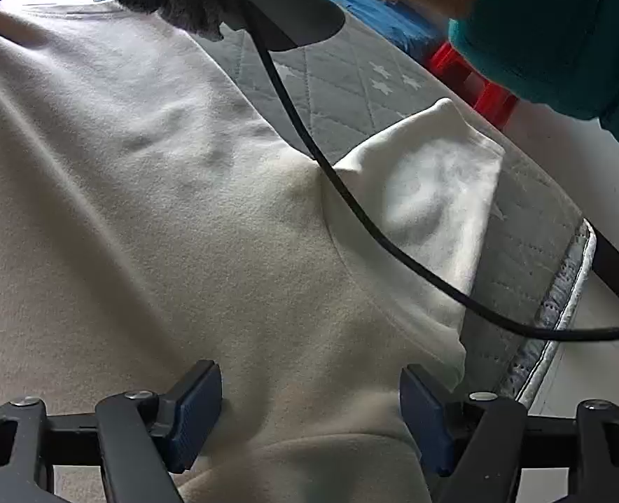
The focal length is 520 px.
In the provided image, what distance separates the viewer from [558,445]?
88 mm

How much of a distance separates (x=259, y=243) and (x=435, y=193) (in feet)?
0.475

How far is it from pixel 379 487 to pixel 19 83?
24.3cm

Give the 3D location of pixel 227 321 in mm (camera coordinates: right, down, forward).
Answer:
(-30, 26, 188)

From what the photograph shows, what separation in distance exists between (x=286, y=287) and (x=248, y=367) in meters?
0.043

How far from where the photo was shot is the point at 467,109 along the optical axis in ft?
1.608

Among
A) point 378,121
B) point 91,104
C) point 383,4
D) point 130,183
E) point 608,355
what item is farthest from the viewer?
point 383,4

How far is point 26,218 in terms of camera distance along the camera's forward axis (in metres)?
0.175

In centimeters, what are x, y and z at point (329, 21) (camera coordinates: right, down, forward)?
(1.0, -11.1, 23.2)

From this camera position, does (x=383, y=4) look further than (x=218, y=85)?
Yes

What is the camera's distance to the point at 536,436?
0.090m

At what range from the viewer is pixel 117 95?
0.811 ft

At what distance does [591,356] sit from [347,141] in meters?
1.685

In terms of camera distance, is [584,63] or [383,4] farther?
[383,4]

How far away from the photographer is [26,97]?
21.7cm

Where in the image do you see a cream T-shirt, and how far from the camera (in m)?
(43, 204), 0.182 m

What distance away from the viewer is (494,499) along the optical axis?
2.54 inches

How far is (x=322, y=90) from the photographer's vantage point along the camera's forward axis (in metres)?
0.364
